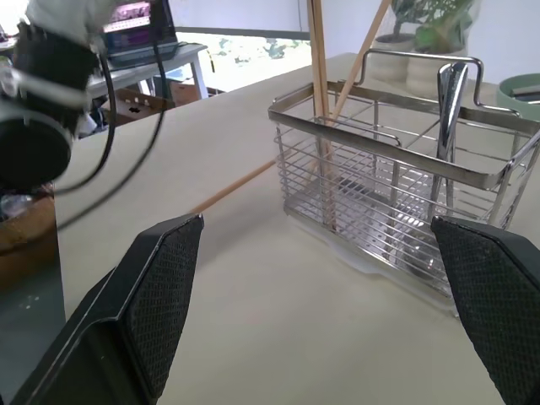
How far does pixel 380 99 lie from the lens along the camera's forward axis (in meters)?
0.291

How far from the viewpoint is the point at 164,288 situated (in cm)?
7.1

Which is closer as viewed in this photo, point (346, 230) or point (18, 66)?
point (18, 66)

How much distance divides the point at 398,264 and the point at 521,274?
24.5 centimetres

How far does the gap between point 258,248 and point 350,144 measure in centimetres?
15.9

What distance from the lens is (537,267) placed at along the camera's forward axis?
0.065 m

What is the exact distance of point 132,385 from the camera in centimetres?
6.2

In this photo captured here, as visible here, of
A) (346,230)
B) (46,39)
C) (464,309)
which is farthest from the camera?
(346,230)

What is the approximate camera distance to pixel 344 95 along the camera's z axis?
316 mm

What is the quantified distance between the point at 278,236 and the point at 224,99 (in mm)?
474

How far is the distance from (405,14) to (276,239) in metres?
0.542

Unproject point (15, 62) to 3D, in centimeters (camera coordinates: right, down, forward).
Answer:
(-19.0, -10.6, 25.0)

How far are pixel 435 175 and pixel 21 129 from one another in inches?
11.59

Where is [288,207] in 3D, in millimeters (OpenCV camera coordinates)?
(27, 7, 387)

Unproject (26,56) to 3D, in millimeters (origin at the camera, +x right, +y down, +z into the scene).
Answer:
(-181, -110, 248)

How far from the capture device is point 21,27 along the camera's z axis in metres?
0.249

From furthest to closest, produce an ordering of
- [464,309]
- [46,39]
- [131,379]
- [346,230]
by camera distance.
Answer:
1. [346,230]
2. [46,39]
3. [464,309]
4. [131,379]

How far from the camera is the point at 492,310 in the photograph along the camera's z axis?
0.240ft

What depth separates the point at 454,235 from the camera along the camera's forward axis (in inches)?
3.53

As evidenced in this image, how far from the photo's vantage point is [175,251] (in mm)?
79

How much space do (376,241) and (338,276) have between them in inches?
2.08

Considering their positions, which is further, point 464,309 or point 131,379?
point 464,309

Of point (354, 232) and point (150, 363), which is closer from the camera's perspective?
point (150, 363)
